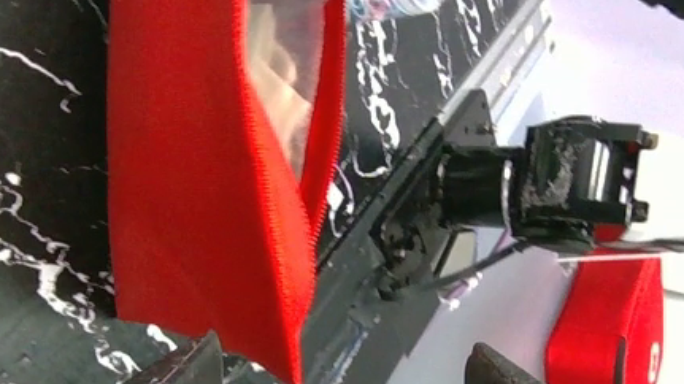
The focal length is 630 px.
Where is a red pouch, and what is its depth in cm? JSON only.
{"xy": [226, 46], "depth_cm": 15.3}
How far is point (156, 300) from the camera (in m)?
0.22
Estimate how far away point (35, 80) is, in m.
0.23
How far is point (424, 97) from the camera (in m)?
0.47
